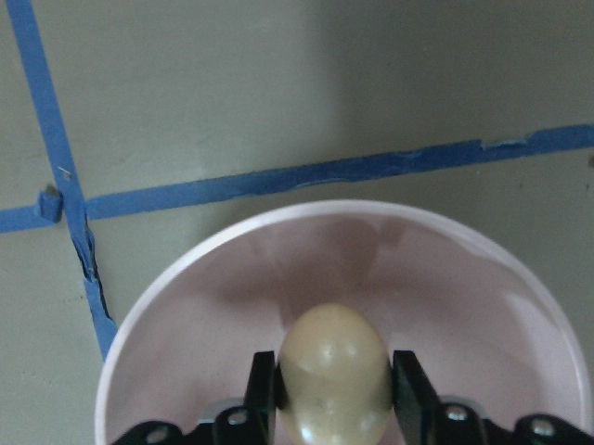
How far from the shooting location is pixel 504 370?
16.1cm

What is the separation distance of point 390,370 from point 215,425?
0.250ft

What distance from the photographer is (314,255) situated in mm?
177

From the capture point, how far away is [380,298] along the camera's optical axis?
18.4 centimetres

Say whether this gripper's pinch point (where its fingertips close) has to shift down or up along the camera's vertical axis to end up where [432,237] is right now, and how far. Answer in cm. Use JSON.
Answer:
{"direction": "up", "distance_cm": 5.2}

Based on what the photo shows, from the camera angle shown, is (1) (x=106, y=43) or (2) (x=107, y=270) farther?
(2) (x=107, y=270)

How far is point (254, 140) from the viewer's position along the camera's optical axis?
0.586 ft

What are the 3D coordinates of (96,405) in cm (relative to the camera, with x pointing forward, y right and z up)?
(20.4, -9.7, -8.6)

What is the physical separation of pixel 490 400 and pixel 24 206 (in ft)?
0.674

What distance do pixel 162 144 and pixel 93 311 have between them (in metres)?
0.083

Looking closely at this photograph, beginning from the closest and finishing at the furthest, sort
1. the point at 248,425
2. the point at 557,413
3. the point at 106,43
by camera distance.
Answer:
the point at 248,425 → the point at 557,413 → the point at 106,43

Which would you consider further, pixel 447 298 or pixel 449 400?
pixel 447 298

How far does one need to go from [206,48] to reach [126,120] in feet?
0.144

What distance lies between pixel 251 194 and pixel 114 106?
0.066m

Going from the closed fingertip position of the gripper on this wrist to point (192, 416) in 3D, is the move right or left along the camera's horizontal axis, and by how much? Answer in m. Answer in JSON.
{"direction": "left", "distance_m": 0.055}

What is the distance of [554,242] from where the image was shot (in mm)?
190

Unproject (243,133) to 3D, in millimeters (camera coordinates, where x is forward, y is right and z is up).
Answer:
(178, -23, 38)

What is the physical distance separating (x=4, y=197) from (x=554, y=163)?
0.234 m

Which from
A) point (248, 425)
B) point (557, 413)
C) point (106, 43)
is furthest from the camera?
point (106, 43)

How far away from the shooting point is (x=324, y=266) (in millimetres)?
180

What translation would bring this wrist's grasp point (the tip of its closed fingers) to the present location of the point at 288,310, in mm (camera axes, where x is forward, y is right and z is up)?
(25, -17, 20)

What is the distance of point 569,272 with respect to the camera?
0.632 feet

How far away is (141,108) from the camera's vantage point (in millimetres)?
175

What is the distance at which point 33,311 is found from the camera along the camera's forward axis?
0.194 metres

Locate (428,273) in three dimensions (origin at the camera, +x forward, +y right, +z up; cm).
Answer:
(17.2, 5.1, -2.0)

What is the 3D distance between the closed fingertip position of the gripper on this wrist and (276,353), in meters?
0.038

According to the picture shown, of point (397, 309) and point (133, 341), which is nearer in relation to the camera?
point (133, 341)
